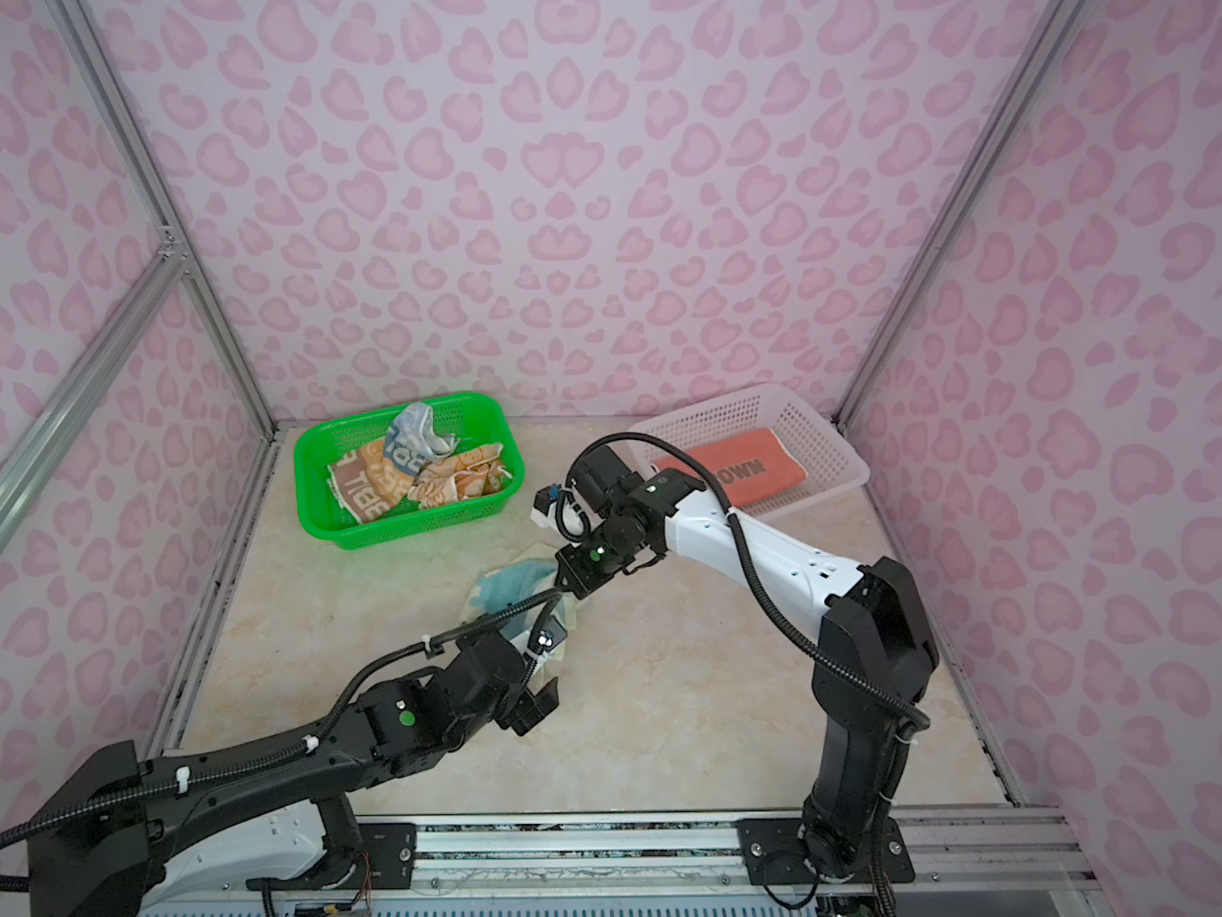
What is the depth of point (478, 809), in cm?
78.7
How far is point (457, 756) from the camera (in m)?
0.833
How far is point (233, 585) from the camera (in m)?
1.022
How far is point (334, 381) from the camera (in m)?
1.192
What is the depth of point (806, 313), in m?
1.081
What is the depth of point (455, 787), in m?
0.803
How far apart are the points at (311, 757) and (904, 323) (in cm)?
112.6
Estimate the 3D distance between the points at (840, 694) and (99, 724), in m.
0.891
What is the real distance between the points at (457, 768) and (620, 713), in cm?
23.8
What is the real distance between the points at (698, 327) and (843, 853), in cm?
81.4
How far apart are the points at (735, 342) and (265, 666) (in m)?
0.975
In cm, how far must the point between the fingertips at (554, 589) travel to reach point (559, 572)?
11.1
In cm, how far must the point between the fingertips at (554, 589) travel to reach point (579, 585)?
12.0
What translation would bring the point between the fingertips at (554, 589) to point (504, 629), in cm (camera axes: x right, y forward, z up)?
-6.8, -11.9, -2.7
